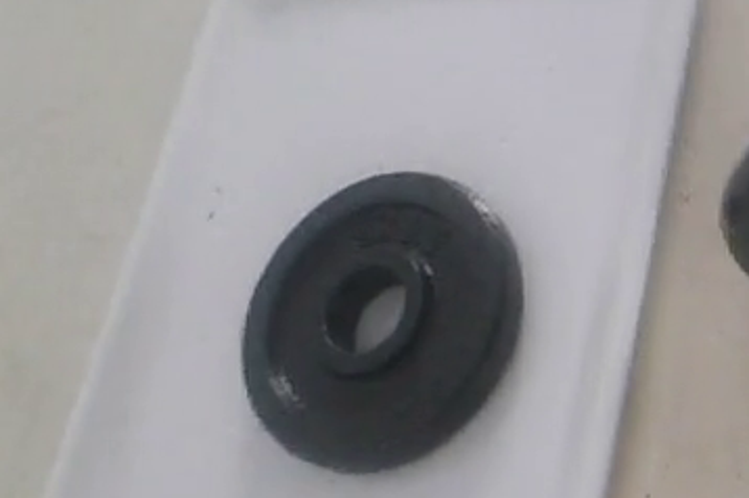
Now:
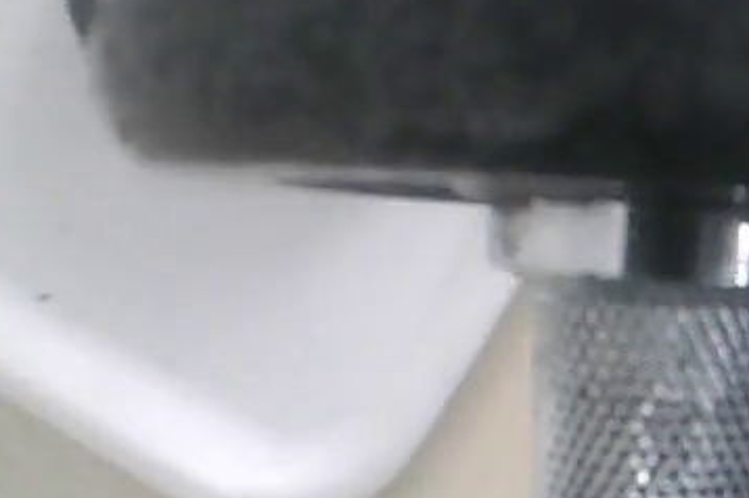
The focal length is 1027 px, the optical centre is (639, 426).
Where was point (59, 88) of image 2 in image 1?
[217, 423]
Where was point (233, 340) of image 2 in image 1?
out of view
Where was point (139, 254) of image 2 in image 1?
out of view
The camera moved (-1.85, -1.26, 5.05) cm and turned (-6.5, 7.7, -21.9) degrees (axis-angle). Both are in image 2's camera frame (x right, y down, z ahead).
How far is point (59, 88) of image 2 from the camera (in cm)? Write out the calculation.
In image 1: (217, 423)
Lens distortion: too large to triangulate
Estimated depth ≈ 23.9 cm
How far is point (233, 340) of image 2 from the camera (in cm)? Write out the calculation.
In image 1: out of view, so can't triangulate
Estimated depth ≈ 21.6 cm
